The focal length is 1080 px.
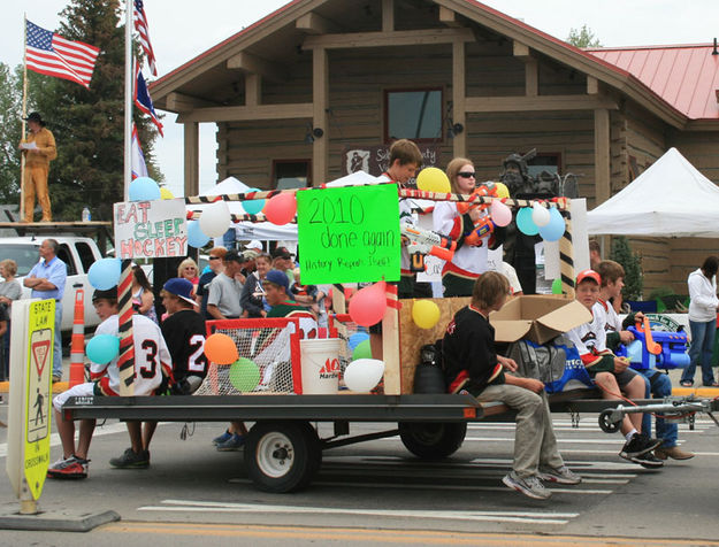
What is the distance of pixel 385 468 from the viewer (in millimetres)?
9281

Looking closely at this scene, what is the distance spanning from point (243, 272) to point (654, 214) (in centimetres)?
656

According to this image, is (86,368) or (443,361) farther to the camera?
(86,368)

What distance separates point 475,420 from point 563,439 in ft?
12.1

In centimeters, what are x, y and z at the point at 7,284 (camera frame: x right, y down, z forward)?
(-513, 16, 1573)

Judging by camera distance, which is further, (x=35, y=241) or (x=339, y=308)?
(x=35, y=241)

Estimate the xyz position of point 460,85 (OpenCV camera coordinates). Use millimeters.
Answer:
(1922, -3572, 20500)

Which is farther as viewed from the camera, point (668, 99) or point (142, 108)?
point (668, 99)

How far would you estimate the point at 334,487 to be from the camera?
836 centimetres

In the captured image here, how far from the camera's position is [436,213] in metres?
8.80

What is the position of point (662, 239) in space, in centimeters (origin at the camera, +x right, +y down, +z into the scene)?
(693, -78, 2473)

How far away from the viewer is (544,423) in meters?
7.83

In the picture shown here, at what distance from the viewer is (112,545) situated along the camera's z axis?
21.5 feet

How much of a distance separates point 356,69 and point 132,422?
614 inches

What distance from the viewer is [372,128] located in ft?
76.7

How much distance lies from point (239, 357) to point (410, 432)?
6.85ft

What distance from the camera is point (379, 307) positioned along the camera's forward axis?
288 inches

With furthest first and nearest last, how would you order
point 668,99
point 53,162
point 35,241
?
point 53,162, point 668,99, point 35,241

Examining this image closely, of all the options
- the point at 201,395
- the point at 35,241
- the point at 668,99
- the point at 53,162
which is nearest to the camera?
the point at 201,395

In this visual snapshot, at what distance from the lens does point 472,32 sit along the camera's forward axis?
20.7 metres

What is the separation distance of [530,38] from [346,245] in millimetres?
13141

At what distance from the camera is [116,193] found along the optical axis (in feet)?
188

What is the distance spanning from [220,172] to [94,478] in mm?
15768
